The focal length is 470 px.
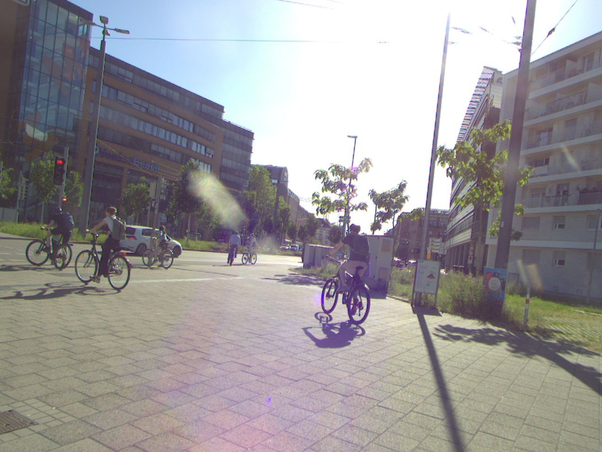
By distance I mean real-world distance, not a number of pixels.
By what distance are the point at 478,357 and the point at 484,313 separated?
17.0ft

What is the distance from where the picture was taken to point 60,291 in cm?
918

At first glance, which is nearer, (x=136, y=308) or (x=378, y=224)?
(x=136, y=308)

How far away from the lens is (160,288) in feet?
36.0

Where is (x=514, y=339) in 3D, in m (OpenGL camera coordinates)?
(4.02, -2.06, -8.48)

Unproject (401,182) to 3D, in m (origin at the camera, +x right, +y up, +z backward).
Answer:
(6.79, 2.81, -31.26)

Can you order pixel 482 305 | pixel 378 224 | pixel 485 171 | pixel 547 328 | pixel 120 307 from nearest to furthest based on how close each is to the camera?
pixel 120 307 → pixel 547 328 → pixel 482 305 → pixel 485 171 → pixel 378 224

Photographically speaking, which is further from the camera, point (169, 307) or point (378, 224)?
point (378, 224)

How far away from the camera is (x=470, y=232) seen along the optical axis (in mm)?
54023

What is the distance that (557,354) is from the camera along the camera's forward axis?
7.47 m

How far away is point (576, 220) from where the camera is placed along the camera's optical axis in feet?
126

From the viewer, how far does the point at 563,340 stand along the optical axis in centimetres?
898

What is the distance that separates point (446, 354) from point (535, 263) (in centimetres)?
4159

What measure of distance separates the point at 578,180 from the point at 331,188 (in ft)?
88.7

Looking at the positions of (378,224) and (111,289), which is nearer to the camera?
(111,289)

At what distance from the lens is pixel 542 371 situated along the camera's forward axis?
6.12 metres

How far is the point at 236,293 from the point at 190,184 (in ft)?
84.4

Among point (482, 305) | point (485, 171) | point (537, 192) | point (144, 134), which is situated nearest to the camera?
point (482, 305)

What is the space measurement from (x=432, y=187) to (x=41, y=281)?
984cm

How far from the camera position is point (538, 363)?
6646mm

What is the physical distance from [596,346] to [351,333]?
4.85 m

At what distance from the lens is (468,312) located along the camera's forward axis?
11.5 m

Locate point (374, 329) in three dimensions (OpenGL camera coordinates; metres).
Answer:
(1.31, -1.77, -8.18)
